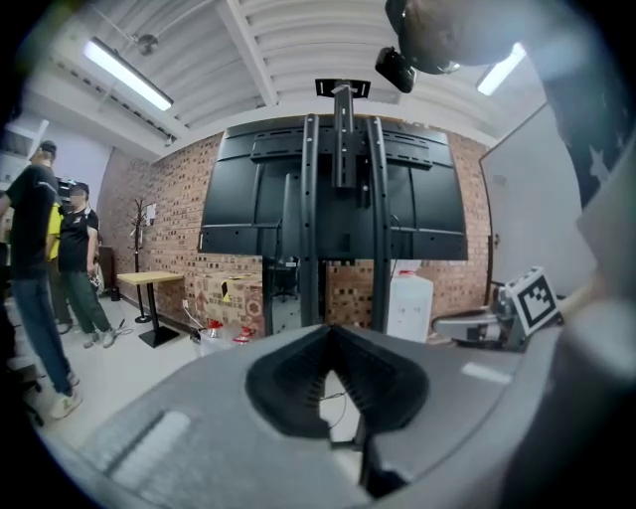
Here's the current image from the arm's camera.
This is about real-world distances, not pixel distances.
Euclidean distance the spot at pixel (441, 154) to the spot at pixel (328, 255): 713 millimetres
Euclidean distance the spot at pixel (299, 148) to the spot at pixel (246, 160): 264 millimetres
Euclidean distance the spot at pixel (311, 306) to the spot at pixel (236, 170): 619 millimetres
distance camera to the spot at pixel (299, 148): 444 millimetres
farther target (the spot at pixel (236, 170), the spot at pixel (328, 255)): the spot at pixel (236, 170)
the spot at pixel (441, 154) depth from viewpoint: 515 millimetres
